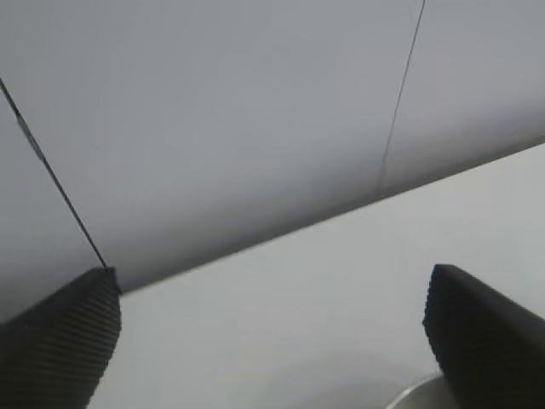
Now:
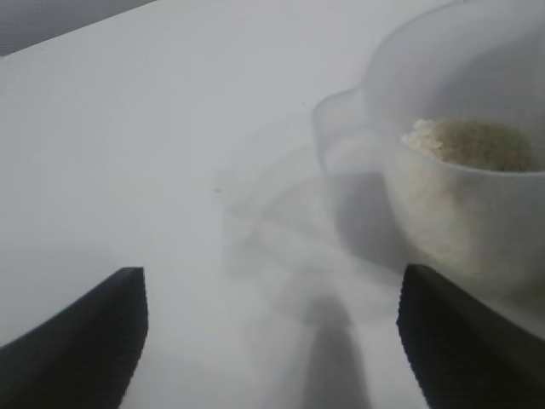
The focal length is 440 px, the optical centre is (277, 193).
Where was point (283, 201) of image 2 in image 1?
out of view
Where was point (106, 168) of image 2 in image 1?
out of view
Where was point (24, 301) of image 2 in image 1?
out of view
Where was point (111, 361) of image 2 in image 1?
on the gripper
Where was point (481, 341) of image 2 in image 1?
on the gripper
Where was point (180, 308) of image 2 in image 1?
out of view
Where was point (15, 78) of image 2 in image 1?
out of view
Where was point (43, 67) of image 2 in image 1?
out of view
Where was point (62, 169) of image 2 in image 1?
out of view
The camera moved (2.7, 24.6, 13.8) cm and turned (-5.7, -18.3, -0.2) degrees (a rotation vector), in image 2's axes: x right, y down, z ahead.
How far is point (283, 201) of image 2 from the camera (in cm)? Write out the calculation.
Match in image 1: out of view, so can't triangulate
Estimated depth ≈ 20.5 cm
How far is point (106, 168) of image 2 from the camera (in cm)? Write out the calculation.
Match in image 1: out of view, so can't triangulate
Estimated depth ≈ 25.8 cm
